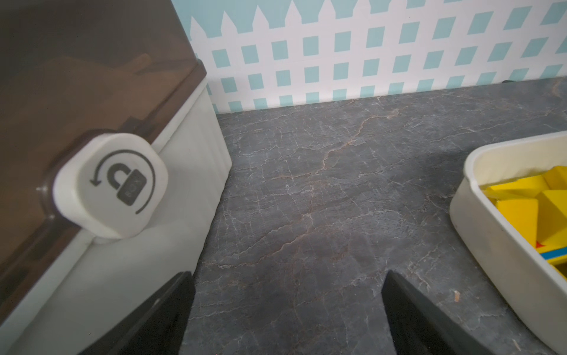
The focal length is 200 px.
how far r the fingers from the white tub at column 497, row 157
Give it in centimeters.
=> The fingertips are 23.6 cm from the white tub at column 497, row 157.
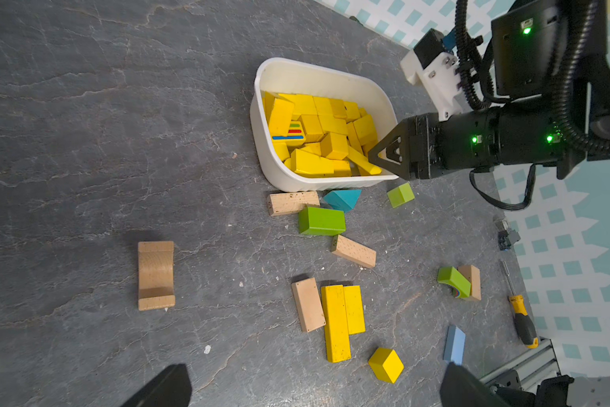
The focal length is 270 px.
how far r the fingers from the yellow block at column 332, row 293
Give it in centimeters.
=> The fingertips are 26.4 cm from the yellow block at column 332, row 293.
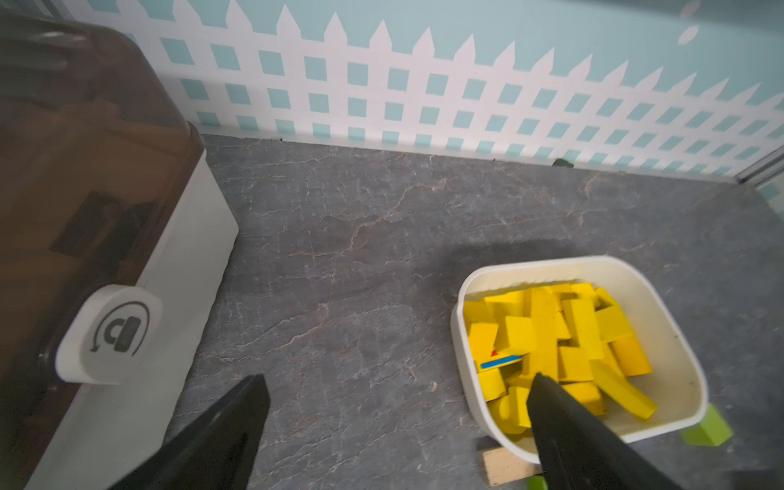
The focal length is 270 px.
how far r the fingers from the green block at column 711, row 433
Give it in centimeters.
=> The fingertips are 40.5 cm from the green block at column 711, row 433.
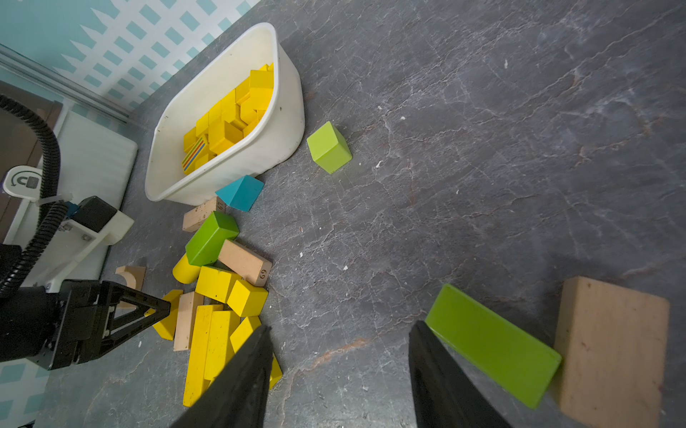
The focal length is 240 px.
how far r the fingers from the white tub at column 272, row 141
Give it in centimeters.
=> The fingertips are 21.1 cm from the white tub at column 272, row 141.
